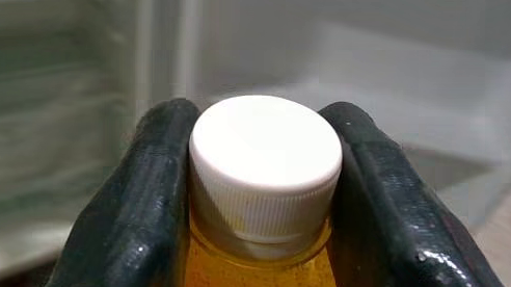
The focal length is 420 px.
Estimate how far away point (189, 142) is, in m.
0.08
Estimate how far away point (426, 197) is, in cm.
6.4
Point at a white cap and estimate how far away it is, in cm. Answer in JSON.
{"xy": [266, 156], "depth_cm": 7.3}
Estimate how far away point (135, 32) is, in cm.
55.3
